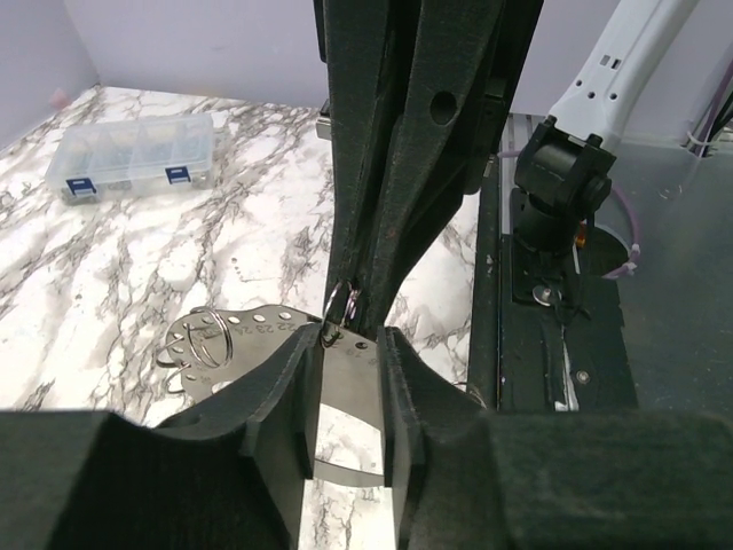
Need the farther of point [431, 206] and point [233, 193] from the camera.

Point [233, 193]

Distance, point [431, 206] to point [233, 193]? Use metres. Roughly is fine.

About 0.49m

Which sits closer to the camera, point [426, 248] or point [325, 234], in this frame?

Point [426, 248]

